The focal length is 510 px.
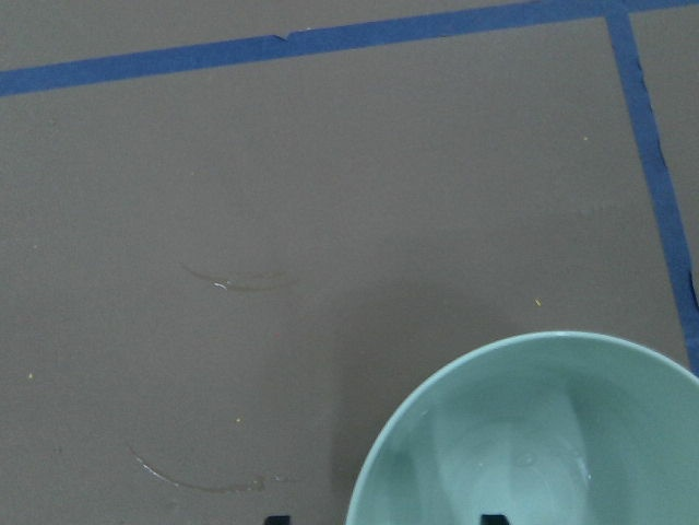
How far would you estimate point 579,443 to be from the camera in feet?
0.581

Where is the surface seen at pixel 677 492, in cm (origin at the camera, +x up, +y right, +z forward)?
(-7.2, 10.4, 16.0)

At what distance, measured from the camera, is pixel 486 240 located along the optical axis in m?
0.191

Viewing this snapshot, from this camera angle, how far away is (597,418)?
17.2 cm

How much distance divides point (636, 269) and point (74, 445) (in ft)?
0.704

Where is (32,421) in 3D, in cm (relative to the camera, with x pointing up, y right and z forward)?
(-5.5, -11.1, 17.6)

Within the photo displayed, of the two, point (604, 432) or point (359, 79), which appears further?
point (359, 79)

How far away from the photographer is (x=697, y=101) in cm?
20.3

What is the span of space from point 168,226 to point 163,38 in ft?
0.240

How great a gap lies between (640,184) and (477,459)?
122 mm

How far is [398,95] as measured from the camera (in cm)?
19.6

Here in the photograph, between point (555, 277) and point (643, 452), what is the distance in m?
0.065

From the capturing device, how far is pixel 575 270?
192 millimetres

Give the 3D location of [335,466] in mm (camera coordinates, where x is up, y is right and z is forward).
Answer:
(-71, -5, 179)

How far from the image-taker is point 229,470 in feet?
0.583

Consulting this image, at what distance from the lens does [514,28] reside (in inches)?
7.94

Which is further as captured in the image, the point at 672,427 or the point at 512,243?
the point at 512,243

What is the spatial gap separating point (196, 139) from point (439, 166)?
0.303 feet

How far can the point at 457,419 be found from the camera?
17.5 centimetres

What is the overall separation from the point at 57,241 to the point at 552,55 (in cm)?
20.2
